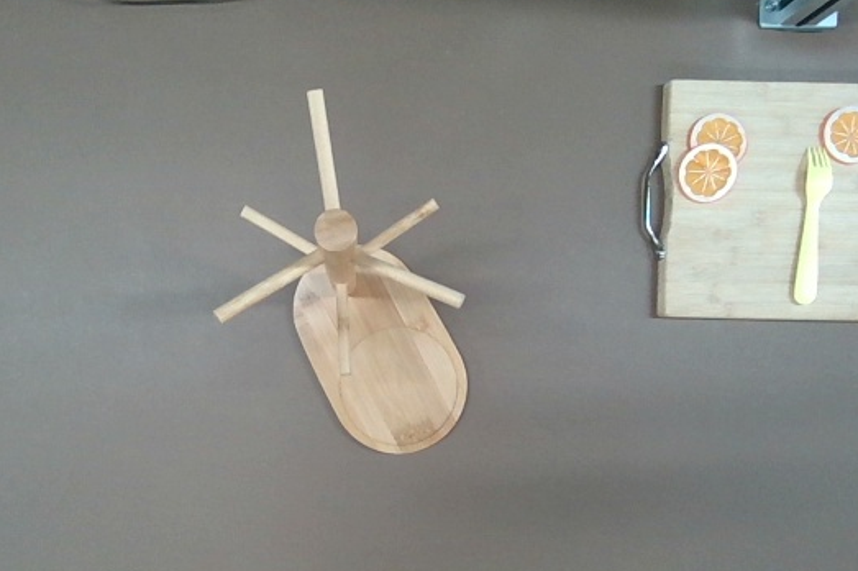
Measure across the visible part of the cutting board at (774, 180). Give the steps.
Physical size ≈ 23.6 cm
Edge pixels: (773, 319), (776, 84)
Size in the image = √((776 - 773)² + (319 - 84)²) = 235 px
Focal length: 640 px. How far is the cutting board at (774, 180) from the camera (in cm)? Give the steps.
Depth = focal length · physical size / size in the image = 640 · 23.6 / 235 = 64.3 cm
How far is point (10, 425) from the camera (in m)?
0.638
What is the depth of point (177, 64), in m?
0.630
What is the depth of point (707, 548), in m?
0.668
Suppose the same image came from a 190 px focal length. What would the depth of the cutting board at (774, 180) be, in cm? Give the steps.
Depth = focal length · physical size / size in the image = 190 · 23.6 / 235 = 19.1 cm
